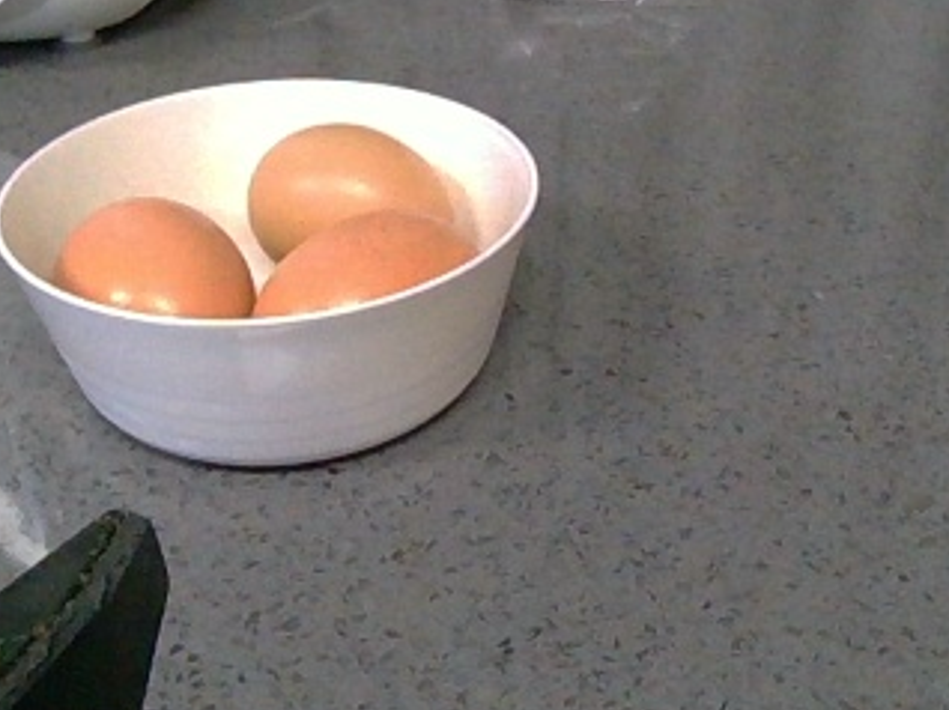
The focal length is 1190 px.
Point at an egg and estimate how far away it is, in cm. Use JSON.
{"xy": [150, 255], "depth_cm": 24.9}
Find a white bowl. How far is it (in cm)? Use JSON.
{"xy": [317, 386], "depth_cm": 23.3}
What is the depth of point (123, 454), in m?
0.257
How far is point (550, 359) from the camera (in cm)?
29.1
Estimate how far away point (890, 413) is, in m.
0.276
